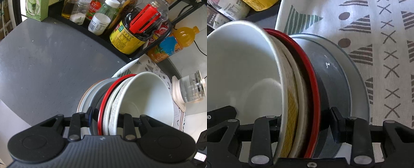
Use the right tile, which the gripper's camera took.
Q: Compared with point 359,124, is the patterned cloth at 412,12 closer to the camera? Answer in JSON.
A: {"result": false}
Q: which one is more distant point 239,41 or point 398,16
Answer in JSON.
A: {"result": "point 398,16"}
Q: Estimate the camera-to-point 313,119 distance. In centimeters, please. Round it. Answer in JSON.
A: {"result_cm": 11}
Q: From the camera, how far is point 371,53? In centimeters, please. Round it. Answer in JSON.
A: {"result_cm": 21}
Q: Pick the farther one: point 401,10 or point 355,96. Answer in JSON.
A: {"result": "point 401,10"}
